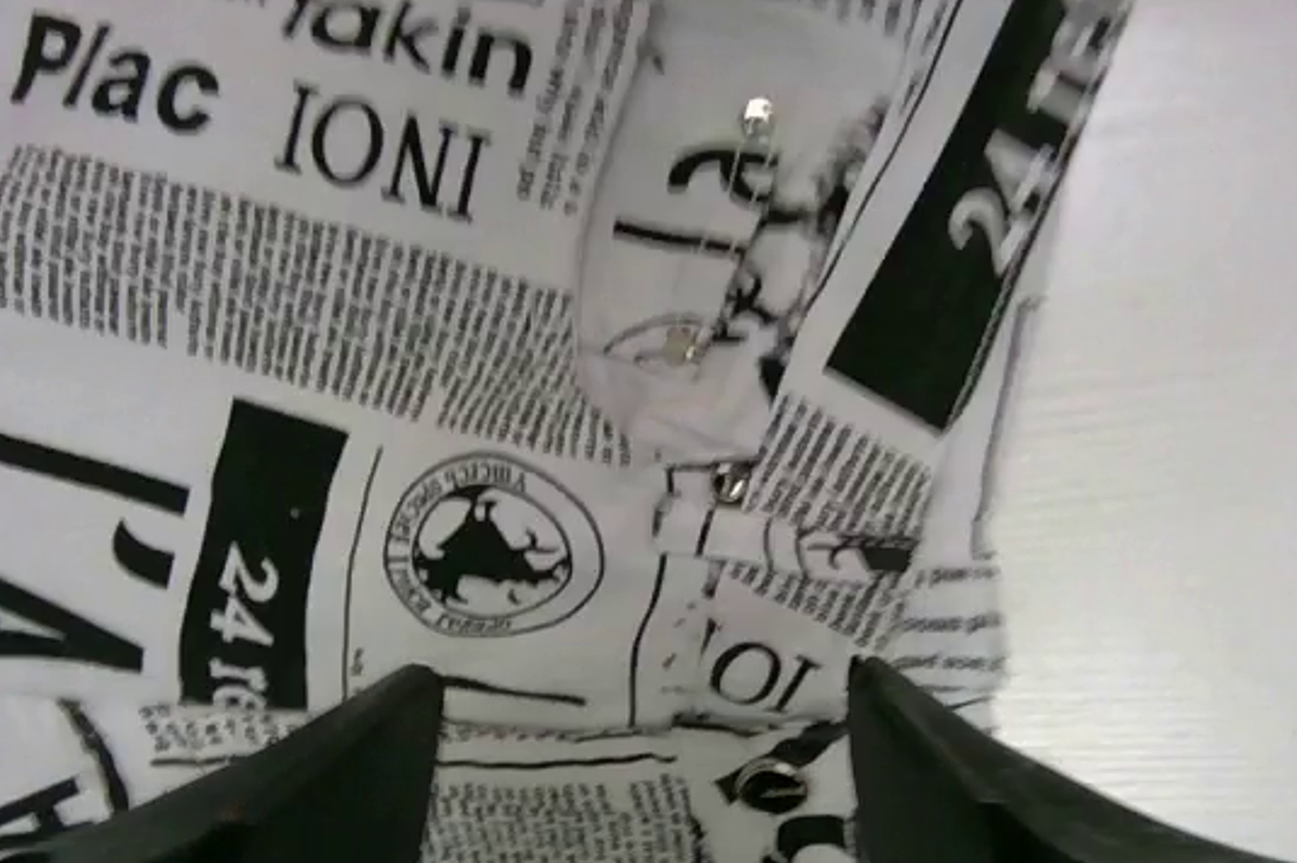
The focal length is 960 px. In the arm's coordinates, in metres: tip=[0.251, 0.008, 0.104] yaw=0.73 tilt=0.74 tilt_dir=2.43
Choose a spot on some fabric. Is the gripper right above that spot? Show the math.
Fabric: at (539, 333)
Where the gripper would land: (694, 592)
Error right in the picture ~ -0.035 m
Error up in the picture ~ 0.060 m
Picture right, in the arm's axes = (cos(yaw), sin(yaw)) = (cos(0.73), sin(0.73)) = (0.745, 0.667)
Picture up, in the arm's axes = (-sin(yaw), cos(yaw)) = (-0.667, 0.745)
Move = error right * picture right + error up * picture up = -0.035 * (0.745, 0.667) + 0.060 * (-0.667, 0.745) = (-0.066, 0.021) m
New position = tip + move = (0.251, 0.008) + (-0.066, 0.021) = (0.185, 0.029) m
Length of the move = sqrt((-0.066)**2 + 0.021**2) = 0.069 m
Lined up (within 0.02 m)? 0.069 >= 0.02, so no
